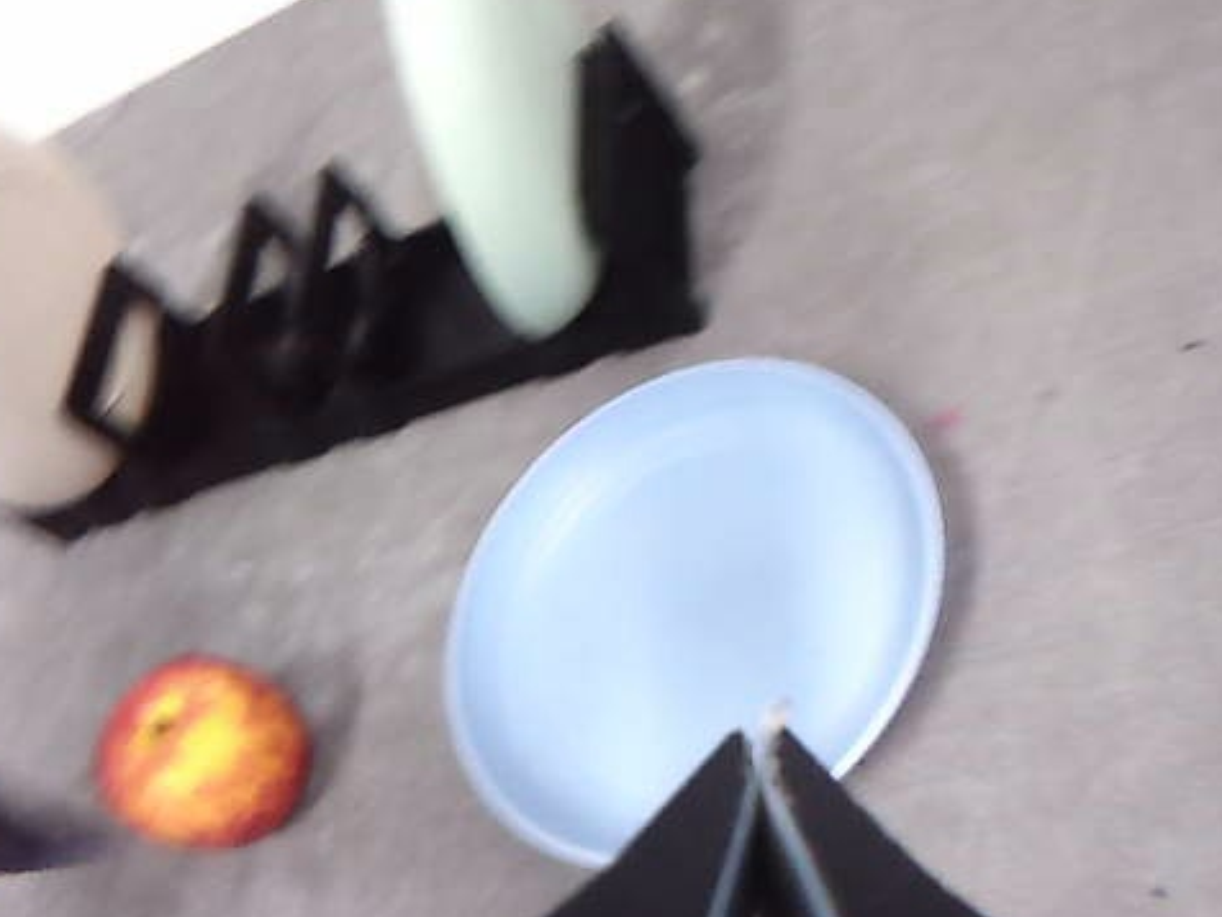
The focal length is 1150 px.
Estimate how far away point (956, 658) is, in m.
0.387
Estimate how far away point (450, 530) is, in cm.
51.8
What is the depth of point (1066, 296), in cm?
43.6
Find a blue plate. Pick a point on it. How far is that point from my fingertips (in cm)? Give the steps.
Where the fingertips would meet: pixel (763, 759), depth ≈ 13.4 cm
Blue plate: pixel (720, 553), depth ≈ 45.0 cm
Ahead = object depth − fingertip depth = 45.0 − 13.4 = 31.6 cm
Right of the fingertips ≈ -1.7 cm
Down from the fingertips ≈ -1.9 cm
Total distance = √(ahead² + right² + down²) = √(31.6² + (-1.7)² + (-1.9)²) = 31.7 cm
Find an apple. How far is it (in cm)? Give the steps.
Location: (206, 746)
Opposite edges: (112, 710), (296, 802)
Size in pixels = √((296 − 112)² + (802 − 710)²) = 206 px
Real size ≈ 7.9 cm
Distance = focal length × real size / size in pixels = 1150 × 7.9 / 206 = 44.1 cm
